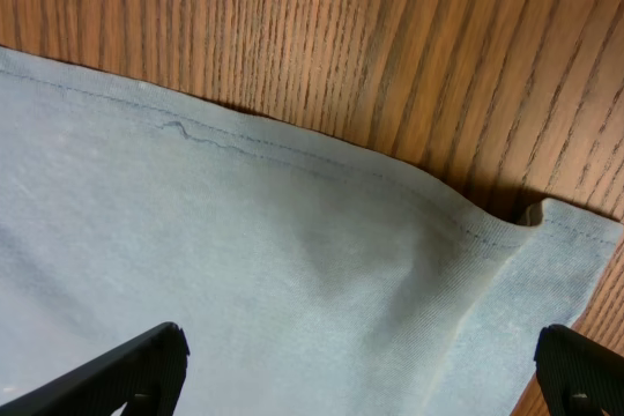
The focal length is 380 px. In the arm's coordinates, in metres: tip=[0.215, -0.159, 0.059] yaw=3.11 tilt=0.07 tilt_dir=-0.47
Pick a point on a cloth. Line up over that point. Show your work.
Cloth: at (362, 299)
Spot straight below the gripper: (372, 226)
Offset right in the picture ≈ -0.004 m
Offset up in the picture ≈ -0.038 m
Picture right, in the arm's axes = (cos(yaw), sin(yaw)) = (cos(3.11), sin(3.11)) = (-1.000, 0.032)
Picture up, in the arm's axes = (-sin(yaw), cos(yaw)) = (-0.032, -1.000)
Move = offset right × picture right + offset up × picture up = -0.004 × (-1.000, 0.032) + (-0.038) × (-0.032, -1.000) = (0.005, 0.038) m
Target = tip + move = (0.215, -0.159) + (0.005, 0.038) = (0.220, -0.121) m
Length of the move = √(0.005² + 0.038²) = 0.038 m
Lined up before moving (within 0.02 m)? 0.038 ≥ 0.02, so no
